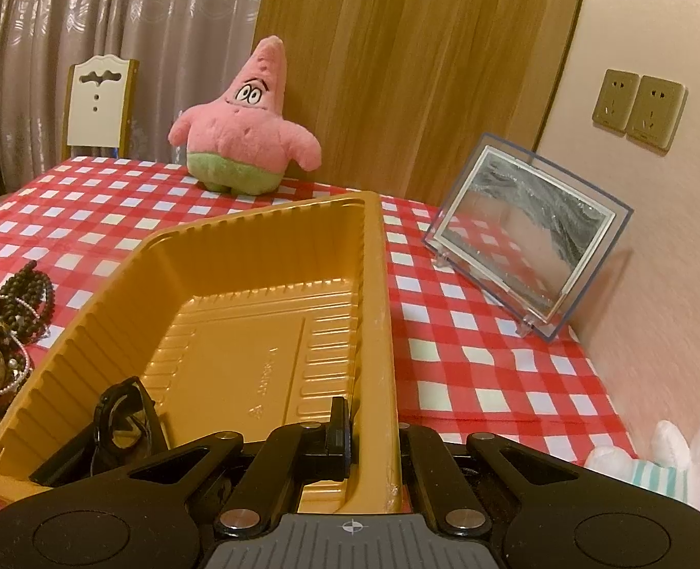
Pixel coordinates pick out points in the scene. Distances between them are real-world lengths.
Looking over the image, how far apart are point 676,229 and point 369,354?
0.360m

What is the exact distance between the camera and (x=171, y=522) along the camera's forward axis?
0.155 feet

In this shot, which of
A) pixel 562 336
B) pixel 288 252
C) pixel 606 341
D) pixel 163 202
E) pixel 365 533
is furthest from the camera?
pixel 163 202

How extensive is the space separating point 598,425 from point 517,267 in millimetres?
194

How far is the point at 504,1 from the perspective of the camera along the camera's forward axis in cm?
45.3

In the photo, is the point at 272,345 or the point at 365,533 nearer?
the point at 365,533

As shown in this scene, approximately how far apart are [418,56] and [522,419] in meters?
0.528

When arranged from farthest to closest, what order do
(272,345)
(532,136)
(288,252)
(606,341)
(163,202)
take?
(532,136), (163,202), (606,341), (288,252), (272,345)

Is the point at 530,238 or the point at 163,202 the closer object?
the point at 530,238

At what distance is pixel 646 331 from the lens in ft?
0.985

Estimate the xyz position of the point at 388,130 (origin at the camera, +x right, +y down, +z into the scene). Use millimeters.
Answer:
(61, -251, 591)

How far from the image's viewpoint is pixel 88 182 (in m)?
0.502

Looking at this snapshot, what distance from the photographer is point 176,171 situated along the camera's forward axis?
1.935 feet

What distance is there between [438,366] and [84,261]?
378 millimetres

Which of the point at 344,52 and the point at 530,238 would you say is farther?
the point at 344,52

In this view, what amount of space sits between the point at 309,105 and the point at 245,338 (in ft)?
1.492

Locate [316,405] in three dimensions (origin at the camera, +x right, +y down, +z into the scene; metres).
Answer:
(-0.017, 0.061, 0.188)

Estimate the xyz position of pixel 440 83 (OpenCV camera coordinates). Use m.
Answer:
(0.142, -0.323, 0.542)

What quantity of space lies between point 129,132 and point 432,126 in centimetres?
128.1

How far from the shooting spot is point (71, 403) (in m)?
0.173

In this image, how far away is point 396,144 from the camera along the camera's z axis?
60.3cm

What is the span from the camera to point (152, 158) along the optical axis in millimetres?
1433

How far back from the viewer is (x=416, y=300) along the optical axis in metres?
0.400
